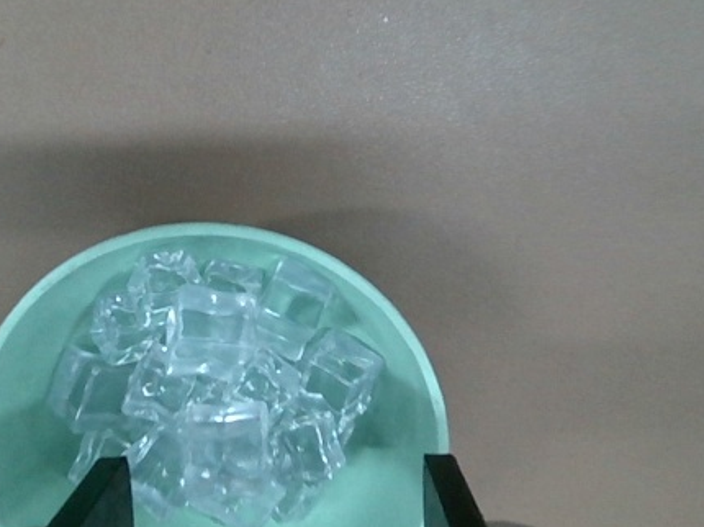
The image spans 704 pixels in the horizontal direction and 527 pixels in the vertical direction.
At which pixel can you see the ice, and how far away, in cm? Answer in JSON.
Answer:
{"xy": [220, 375], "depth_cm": 20.1}

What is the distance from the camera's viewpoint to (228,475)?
0.207 metres

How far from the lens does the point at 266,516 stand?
0.211 m

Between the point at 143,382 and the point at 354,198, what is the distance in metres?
0.092

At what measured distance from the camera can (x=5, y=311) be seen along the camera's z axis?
0.219 metres

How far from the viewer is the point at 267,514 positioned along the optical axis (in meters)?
0.212

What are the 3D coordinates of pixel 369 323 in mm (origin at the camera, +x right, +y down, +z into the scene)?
(5, 18, 193)

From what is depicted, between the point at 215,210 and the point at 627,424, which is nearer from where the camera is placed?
the point at 215,210

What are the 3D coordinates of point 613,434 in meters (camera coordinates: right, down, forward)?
(0.098, 0.064, 0.244)

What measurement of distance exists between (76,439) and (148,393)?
0.098 ft

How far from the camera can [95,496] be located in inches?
5.14

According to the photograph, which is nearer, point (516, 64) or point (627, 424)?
point (516, 64)

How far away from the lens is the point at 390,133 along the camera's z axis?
21.3cm

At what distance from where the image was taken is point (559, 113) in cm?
21.5

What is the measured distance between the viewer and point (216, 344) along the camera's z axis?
0.198 m

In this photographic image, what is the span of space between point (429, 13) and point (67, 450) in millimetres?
185

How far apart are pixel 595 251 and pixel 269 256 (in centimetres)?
11.6

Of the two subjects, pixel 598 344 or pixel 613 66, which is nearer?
pixel 613 66
